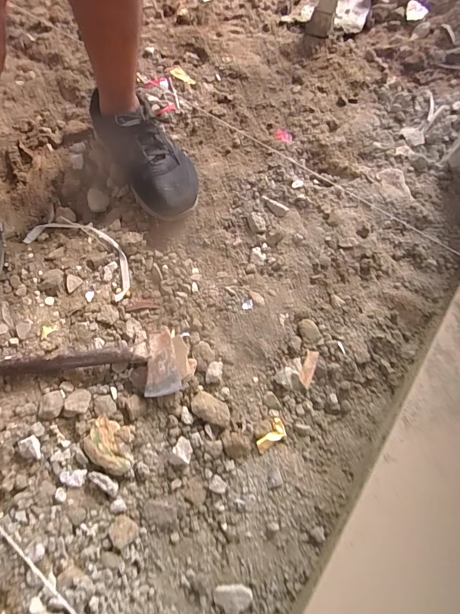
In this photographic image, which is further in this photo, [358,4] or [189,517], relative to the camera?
[358,4]

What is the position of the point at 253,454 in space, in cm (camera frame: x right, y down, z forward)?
(2.6, 17.2, 46.7)

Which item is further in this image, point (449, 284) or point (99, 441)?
point (449, 284)

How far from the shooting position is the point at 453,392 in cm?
47.5

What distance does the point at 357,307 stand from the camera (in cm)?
54.5

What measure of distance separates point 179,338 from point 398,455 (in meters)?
0.285

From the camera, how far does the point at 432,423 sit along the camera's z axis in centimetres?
45.7

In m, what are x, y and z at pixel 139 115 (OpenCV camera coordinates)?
(-0.138, -0.292, 0.525)

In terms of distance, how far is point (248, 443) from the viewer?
0.468 meters

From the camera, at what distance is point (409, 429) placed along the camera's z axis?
1.486 ft

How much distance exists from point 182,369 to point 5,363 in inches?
8.51

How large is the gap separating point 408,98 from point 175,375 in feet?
2.308

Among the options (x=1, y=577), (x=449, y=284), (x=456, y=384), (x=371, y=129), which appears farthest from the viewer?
(x=371, y=129)

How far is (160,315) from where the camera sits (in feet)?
1.715

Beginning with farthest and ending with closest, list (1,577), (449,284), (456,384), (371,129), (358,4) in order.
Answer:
1. (358,4)
2. (371,129)
3. (449,284)
4. (456,384)
5. (1,577)

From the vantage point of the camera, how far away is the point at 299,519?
439mm

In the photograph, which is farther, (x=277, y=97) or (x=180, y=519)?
(x=277, y=97)

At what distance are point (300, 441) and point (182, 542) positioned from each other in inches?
6.78

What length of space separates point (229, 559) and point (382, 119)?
74.9cm

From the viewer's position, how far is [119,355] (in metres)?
0.466

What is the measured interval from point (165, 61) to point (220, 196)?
373mm

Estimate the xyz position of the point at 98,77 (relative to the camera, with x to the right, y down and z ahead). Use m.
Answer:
(-0.190, -0.331, 0.487)

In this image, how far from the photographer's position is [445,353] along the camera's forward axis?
49.3 centimetres
